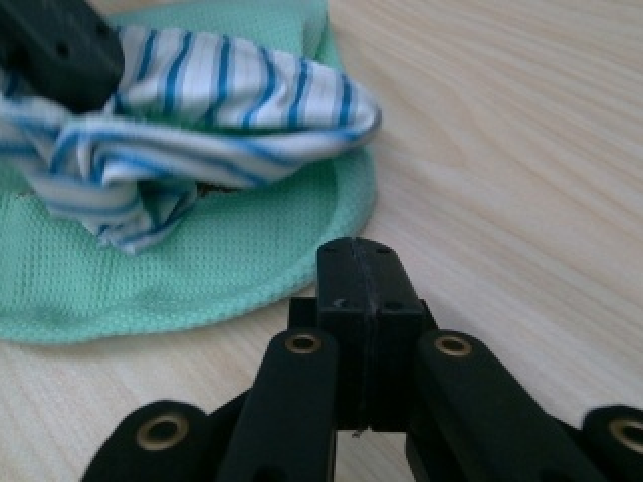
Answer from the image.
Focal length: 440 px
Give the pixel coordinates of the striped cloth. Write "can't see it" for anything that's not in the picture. (213, 91)
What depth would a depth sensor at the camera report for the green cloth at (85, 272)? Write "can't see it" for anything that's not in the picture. 0.144 m
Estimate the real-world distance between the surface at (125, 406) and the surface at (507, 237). 0.130 m
